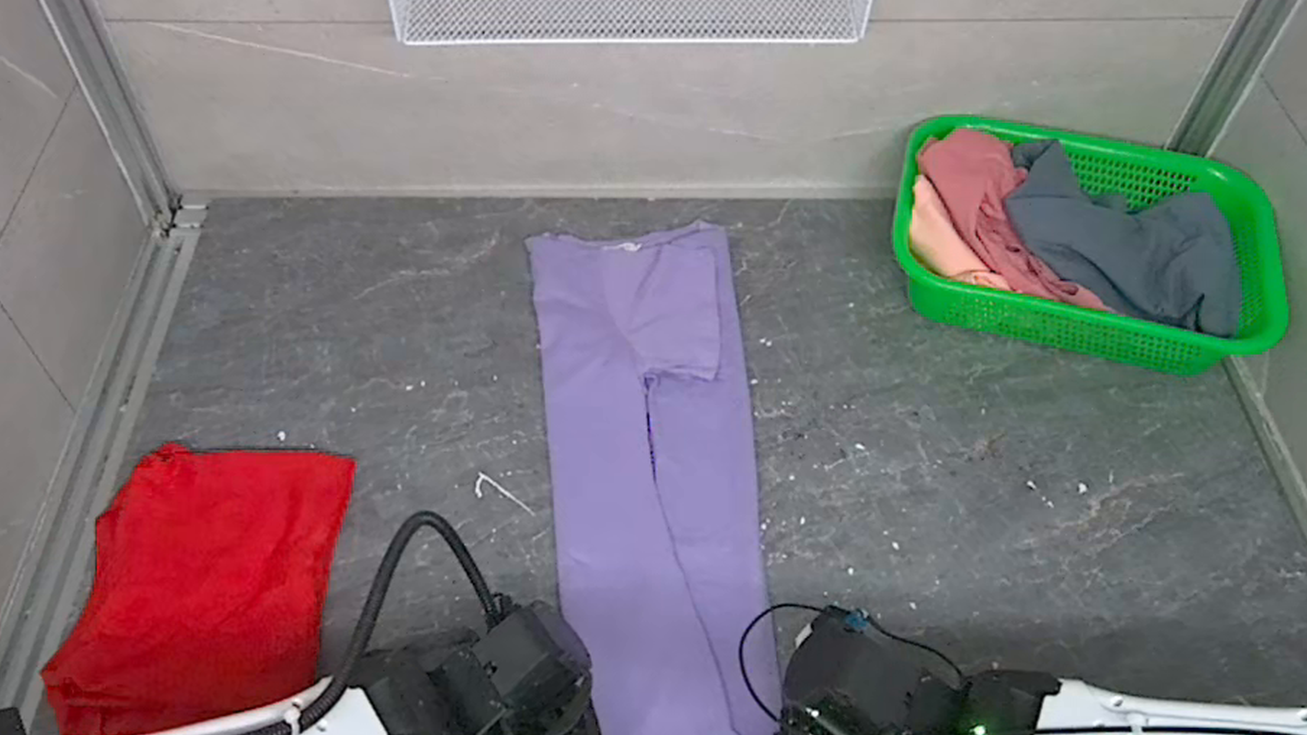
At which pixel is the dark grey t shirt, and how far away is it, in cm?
(1174, 249), 109.0 cm
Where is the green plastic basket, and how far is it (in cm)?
(1066, 245), 105.8 cm
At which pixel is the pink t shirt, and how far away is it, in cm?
(963, 227), 105.9 cm
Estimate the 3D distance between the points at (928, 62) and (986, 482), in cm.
44.1
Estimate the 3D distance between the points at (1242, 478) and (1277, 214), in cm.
28.3
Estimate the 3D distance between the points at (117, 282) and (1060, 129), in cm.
108.3
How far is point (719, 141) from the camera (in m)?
1.204
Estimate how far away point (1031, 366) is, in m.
1.085
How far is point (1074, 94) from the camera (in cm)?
116.3
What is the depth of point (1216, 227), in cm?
109.0
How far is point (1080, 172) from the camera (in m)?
1.177
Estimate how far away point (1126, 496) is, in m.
0.990
